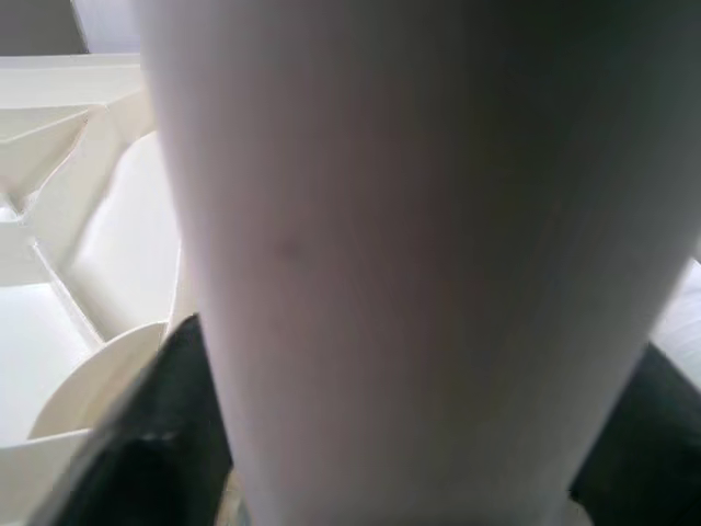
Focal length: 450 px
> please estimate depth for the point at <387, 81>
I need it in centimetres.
4.3 centimeters
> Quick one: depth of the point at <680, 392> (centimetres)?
6.2 centimeters
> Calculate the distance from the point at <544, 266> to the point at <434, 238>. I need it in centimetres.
1.3 centimeters
